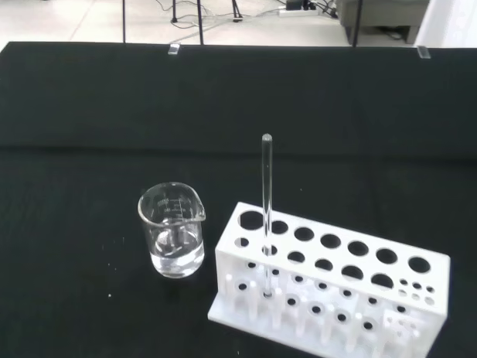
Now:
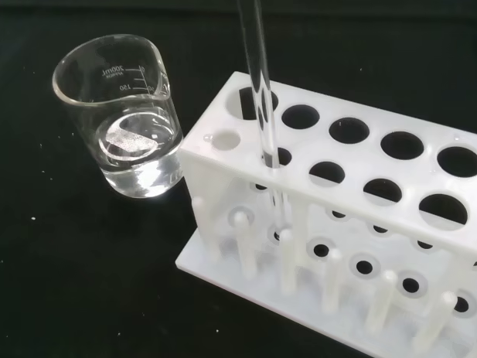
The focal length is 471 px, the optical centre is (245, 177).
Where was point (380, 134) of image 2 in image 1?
[319, 236]
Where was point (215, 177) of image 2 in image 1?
[232, 262]
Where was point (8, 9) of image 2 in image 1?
[53, 150]
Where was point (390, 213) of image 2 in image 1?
[328, 276]
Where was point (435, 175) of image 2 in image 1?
[347, 256]
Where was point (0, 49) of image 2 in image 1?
[55, 180]
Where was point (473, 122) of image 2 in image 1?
[369, 221]
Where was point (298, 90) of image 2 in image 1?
[276, 212]
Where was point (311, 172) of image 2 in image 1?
[288, 257]
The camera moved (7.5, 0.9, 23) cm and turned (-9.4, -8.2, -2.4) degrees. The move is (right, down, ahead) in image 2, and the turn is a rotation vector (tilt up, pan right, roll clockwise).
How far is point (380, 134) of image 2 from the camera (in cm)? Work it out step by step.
Same point in image 1: (319, 236)
Lens distortion: small
Corrected for the turn = (319, 236) rotated by (9.4, 8.2, 2.4) degrees = (388, 164)
Shift in y = 164 − 134 = 30 px
Pixels from centre = 164 − 177 = -13 px
Depth = (focal length × move down − pixels from centre × move ahead) ÷ shift = (471 × 0.9 − (-13) × 23) ÷ 30 = (423.9 − (-299)) ÷ 30 = 722.9 ÷ 30 = 24.1 cm
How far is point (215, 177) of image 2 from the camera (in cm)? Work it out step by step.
Same point in image 1: (232, 262)
Lens distortion: small
Corrected for the turn = (232, 262) rotated by (9.4, 8.2, 2.4) degrees = (298, 185)
Shift in x = 298 − 215 = 83 px
Pixels from centre = 298 − 245 = 53 px
Depth = (focal length × move right − pixels from centre × move ahead) ÷ shift = (471 × 7.5 − 53 × 23) ÷ 83 = (3532.5 − 1219) ÷ 83 = 2313.5 ÷ 83 = 27.9 cm
